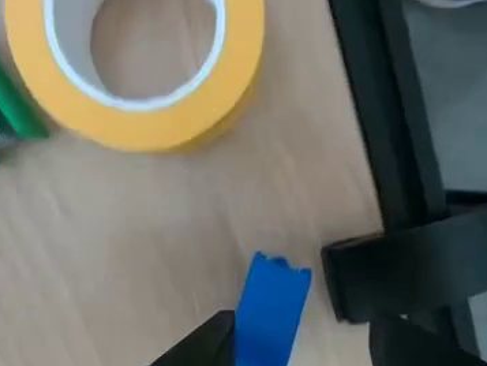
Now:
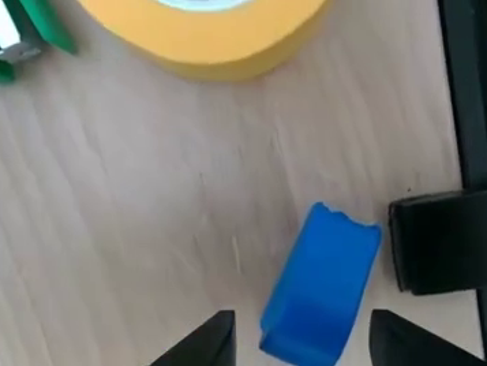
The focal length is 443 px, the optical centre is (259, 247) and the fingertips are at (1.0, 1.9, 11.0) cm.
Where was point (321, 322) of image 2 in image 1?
[267, 354]
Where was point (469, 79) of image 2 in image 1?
[380, 139]
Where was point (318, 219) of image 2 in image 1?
[257, 266]
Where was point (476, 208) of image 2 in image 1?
[396, 246]
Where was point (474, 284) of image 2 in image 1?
[402, 311]
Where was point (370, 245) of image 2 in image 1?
[303, 286]
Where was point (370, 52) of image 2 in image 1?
[294, 122]
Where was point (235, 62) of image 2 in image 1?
[176, 146]
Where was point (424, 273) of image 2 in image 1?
[358, 304]
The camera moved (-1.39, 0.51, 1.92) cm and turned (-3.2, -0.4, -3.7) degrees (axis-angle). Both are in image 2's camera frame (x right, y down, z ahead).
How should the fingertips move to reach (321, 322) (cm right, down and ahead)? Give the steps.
Same point in image 1: (267, 354)
Lens distortion: small
Corrected for the turn = (267, 354) rotated by (3.2, 0.4, 3.7) degrees = (264, 329)
Parallax in x = 264 - 321 = -57 px
Pixels from centre = 264 - 259 = 5 px
Depth = (focal length * move right - pixels from centre * move ahead) / parallax = (443 * (-1.39) - 5 * 1.92) / (-57) = (-615.77 - 9.6) / (-57) = -625.37 / (-57) = 11.0 cm
Right of the camera = (x - centre x) * depth / focal length = (321 - 259) * 11.0 / 443 = 1.5 cm
Down from the camera = (y - centre y) * depth / focal length = (322 - 247) * 11.0 / 443 = 1.9 cm
From the fingertips = (right, down, depth) - fingertips = (1.5, 1.9, 11.0) - (1.0, 1.9, 11.0) = (0.5, 0.0, 0.0) cm
Between the fingers? yes
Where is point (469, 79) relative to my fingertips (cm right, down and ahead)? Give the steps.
Same point in image 1: (380, 139)
Lens distortion: small
Corrected for the turn = (380, 139) rotated by (3.2, 0.4, 3.7) degrees = (393, 121)
Parallax in x = 393 - 469 = -76 px
Pixels from centre = 393 - 259 = 134 px
Depth = (focal length * move right - pixels from centre * move ahead) / parallax = (443 * (-1.39) - 134 * 1.92) / (-76) = (-615.77 - 257.28) / (-76) = -873.05 / (-76) = 11.5 cm
Right of the camera = (x - centre x) * depth / focal length = (469 - 259) * 11.5 / 443 = 5.5 cm
Down from the camera = (y - centre y) * depth / focal length = (79 - 247) * 11.5 / 443 = -4.4 cm
From the fingertips = (right, down, depth) - fingertips = (5.5, -4.4, 11.5) - (1.0, 1.9, 11.0) = (4.5, -6.3, 0.5) cm
Between the fingers? no
